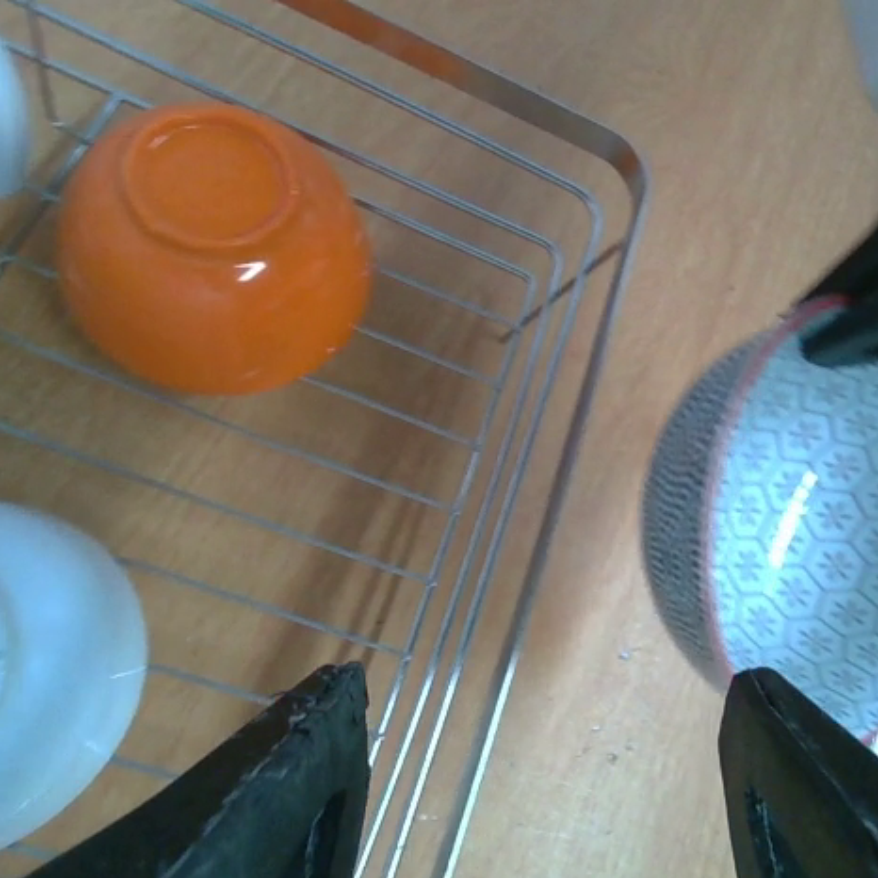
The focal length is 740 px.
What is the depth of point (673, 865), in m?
0.31
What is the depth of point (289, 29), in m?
0.38
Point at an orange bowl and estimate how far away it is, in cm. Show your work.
Position in the image: (217, 272)
Opposite edges: (214, 104), (214, 392)
Size in the image = 392 − 104 = 288 px
Real size ≈ 10.2 cm
Depth = focal length × real size / size in the image = 740 × 10.2 / 288 = 26.2 cm
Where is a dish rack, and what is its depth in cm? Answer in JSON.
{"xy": [364, 509], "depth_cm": 31.4}
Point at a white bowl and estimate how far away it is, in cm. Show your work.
Position in the image: (46, 658)
Opposite edges: (45, 517), (45, 822)
Size in the image = 822 − 517 = 305 px
Real size ≈ 9.0 cm
Depth = focal length × real size / size in the image = 740 × 9.0 / 305 = 21.8 cm
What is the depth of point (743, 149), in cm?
45.0
